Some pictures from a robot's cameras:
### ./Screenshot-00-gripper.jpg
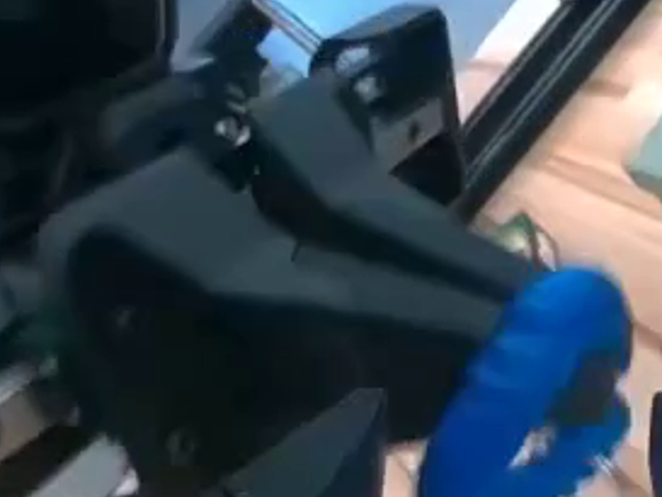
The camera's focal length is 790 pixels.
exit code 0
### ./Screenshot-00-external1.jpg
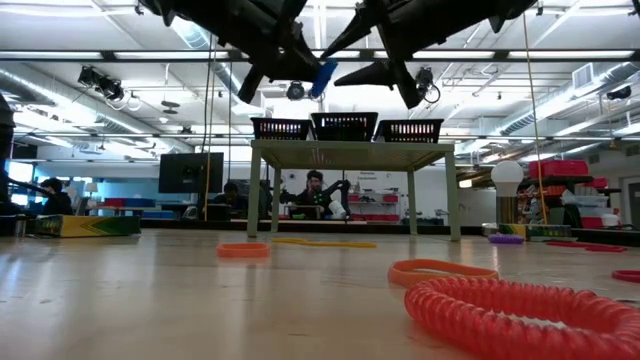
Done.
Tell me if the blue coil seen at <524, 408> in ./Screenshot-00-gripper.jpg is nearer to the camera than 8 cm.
no
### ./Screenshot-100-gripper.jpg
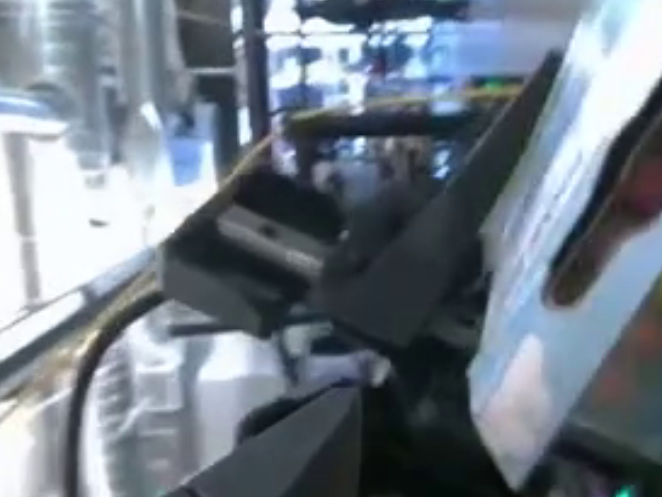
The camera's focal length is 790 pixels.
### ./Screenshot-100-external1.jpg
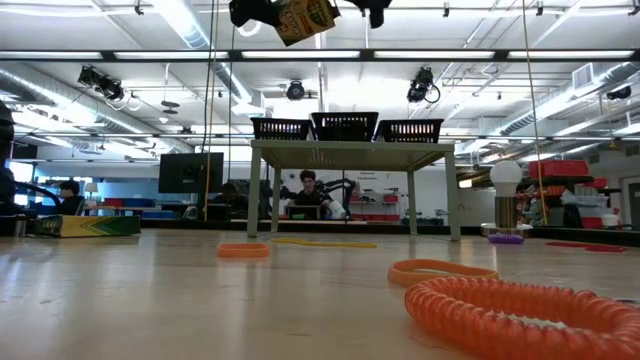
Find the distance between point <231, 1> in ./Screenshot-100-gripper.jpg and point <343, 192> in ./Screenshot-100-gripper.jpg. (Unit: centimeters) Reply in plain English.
Best guess: 559.7 cm.
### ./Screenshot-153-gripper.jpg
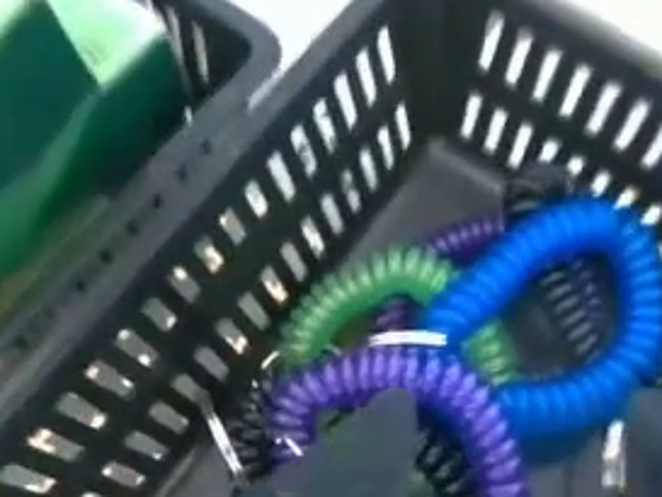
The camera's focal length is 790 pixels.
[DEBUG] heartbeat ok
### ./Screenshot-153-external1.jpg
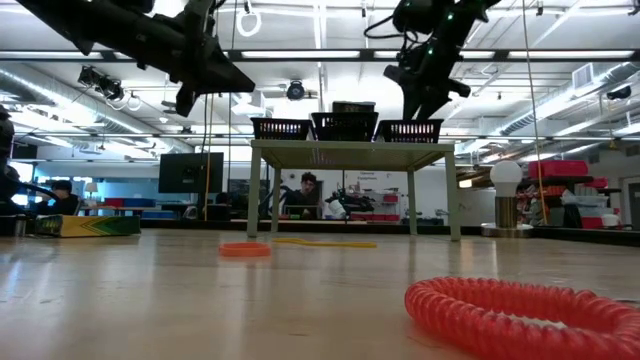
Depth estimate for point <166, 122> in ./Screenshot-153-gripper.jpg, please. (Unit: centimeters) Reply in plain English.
It's roughly 16.0 cm from the lens.
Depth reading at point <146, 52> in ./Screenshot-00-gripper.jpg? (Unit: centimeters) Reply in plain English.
That's 16.6 cm.
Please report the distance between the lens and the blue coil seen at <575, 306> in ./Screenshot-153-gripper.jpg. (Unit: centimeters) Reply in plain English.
About 15.7 cm.
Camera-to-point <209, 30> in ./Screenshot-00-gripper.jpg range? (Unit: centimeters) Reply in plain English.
It's roughly 96.8 cm from the lens.
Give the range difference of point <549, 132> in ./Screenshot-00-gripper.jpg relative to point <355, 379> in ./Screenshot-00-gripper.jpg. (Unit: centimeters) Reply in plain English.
Point <549, 132> in ./Screenshot-00-gripper.jpg sits 45.0 cm further back.
